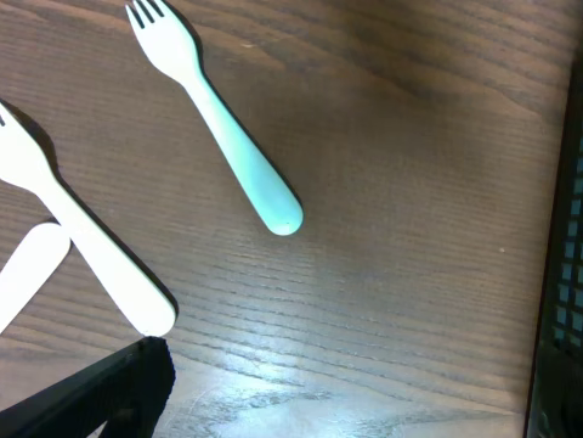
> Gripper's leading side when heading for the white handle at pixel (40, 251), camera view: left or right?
left
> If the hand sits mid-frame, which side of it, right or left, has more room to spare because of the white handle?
right
